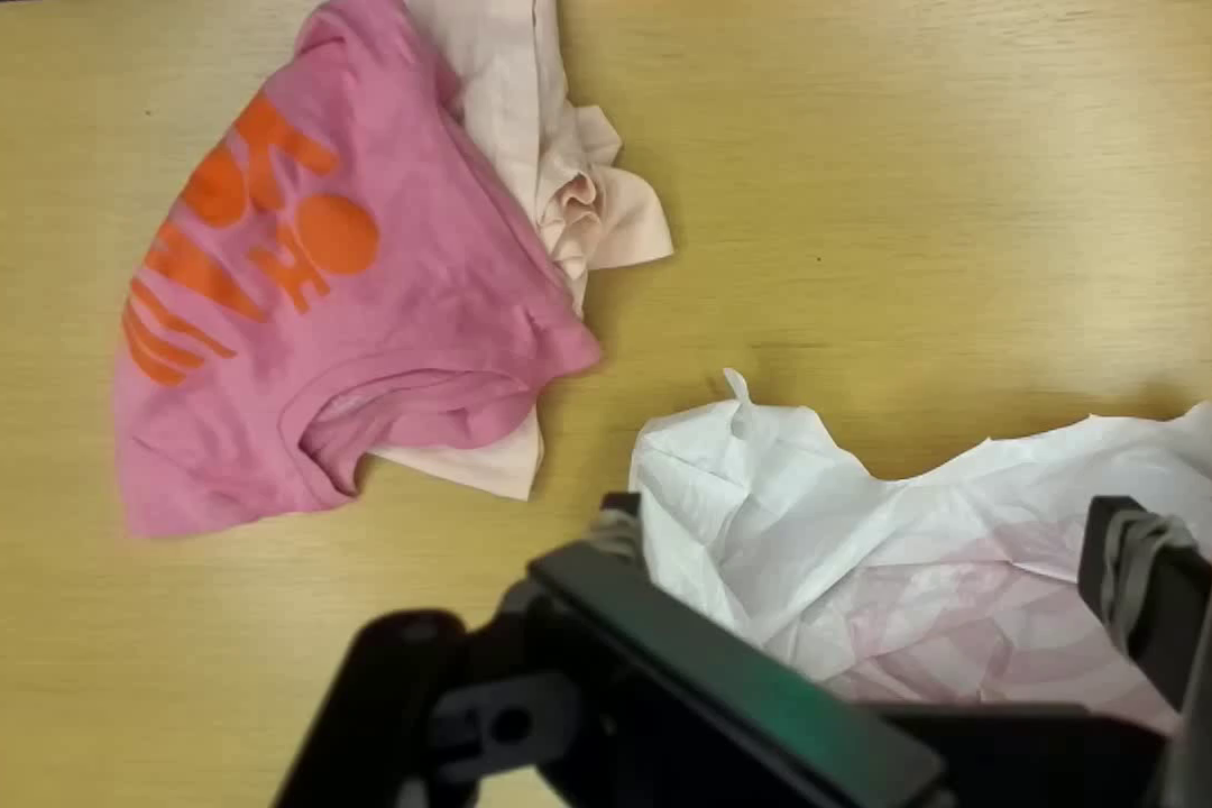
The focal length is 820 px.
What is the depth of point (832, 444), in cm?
42.4
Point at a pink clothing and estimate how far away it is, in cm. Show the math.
Location: (438, 257)
Edge pixels: (114, 381), (494, 177)
Apparent span = √((494 - 114)² + (381 - 177)²) = 431 px
Real span ≈ 20.5 cm
Distance = focal length × real span / apparent span = 820 × 20.5 / 431 = 39.0 cm
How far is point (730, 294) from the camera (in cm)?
43.3
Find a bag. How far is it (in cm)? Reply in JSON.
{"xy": [762, 506], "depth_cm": 44.0}
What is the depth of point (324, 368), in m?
0.380
